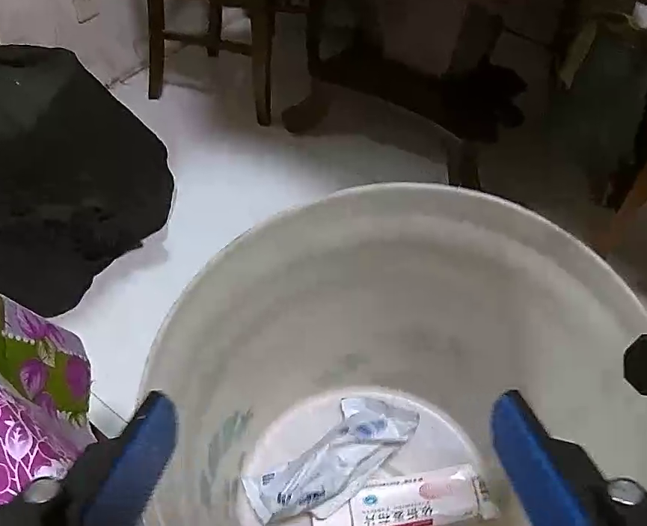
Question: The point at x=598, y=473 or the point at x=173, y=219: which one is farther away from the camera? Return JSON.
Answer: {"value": "point at x=173, y=219"}

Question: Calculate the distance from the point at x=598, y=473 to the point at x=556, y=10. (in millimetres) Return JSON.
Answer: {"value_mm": 1683}

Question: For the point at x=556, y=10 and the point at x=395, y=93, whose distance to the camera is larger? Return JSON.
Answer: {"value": "point at x=556, y=10"}

